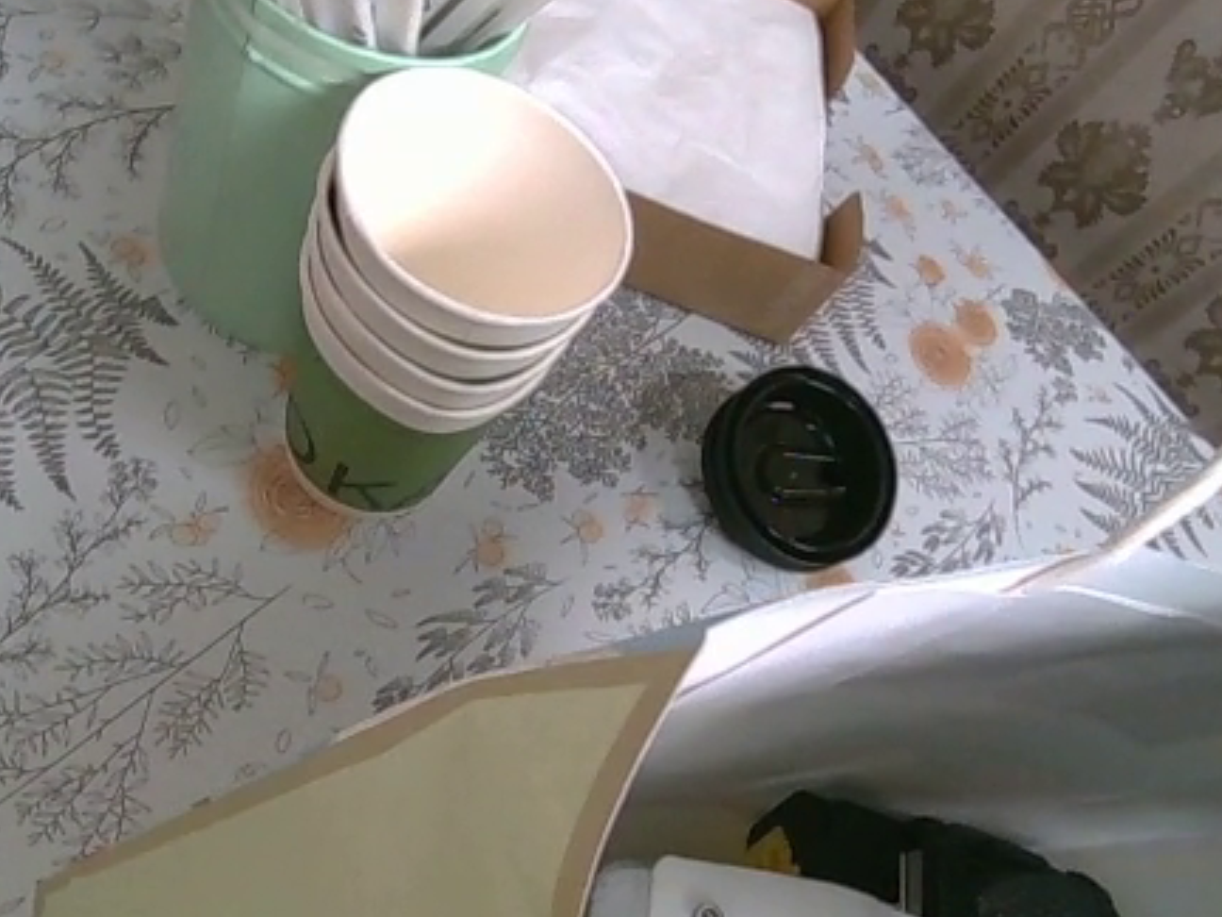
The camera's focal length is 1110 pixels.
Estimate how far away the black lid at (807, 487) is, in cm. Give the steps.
Physical size ≈ 8.8 cm
Edges: (753, 379), (843, 559)
Apparent size = √((843 - 753)² + (559 - 379)²) = 201 px
Depth = focal length · physical size / apparent size = 1110 · 8.8 / 201 = 48.6 cm
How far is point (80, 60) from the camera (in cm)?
46.3
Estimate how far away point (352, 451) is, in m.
0.38
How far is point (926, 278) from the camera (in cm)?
61.6
